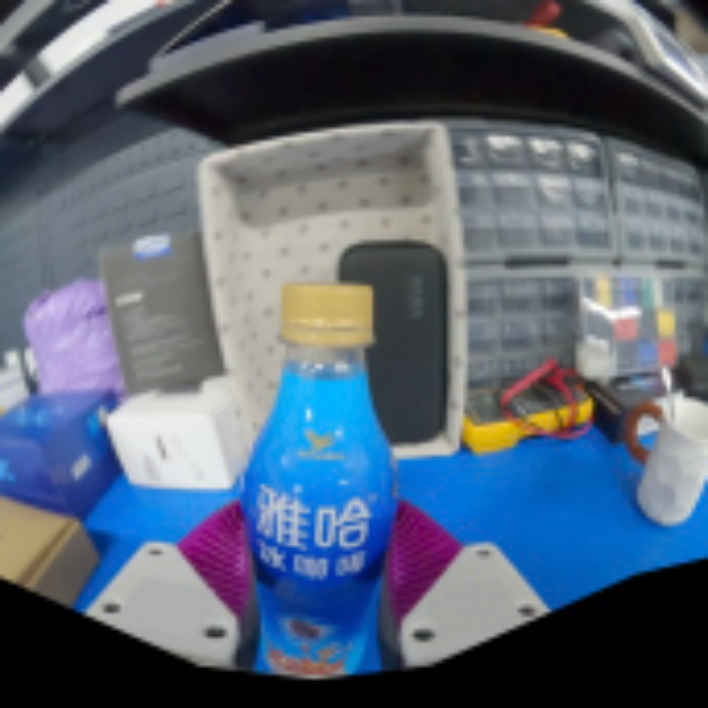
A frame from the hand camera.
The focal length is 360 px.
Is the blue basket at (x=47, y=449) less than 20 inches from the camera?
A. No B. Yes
B.
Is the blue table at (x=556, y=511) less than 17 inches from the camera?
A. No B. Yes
B.
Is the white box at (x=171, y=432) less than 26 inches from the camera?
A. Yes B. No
A.
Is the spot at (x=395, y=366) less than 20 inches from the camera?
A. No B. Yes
B.
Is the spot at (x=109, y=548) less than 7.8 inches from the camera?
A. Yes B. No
B.
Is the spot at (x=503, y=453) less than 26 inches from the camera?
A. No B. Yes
B.
